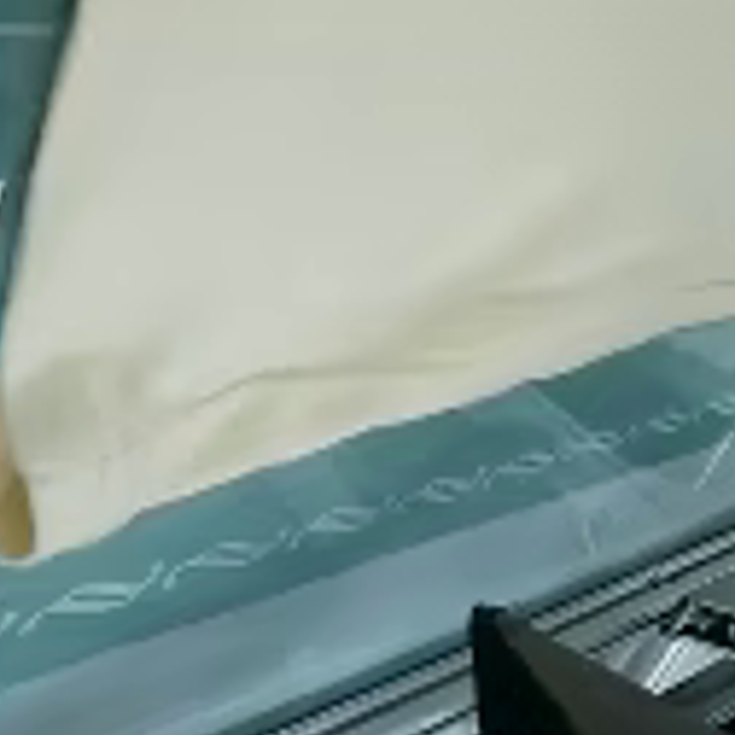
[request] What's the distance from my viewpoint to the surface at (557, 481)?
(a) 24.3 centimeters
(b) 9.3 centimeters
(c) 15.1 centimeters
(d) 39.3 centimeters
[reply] d
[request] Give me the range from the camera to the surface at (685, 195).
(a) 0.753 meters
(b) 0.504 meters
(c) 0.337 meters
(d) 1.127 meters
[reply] c
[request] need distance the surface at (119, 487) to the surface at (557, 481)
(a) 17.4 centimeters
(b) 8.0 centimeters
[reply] a
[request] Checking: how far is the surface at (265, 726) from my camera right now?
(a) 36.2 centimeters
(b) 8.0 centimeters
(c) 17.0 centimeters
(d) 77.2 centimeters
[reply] a
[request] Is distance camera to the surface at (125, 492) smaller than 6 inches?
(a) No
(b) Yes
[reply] a
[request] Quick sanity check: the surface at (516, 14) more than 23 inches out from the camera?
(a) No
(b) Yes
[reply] a
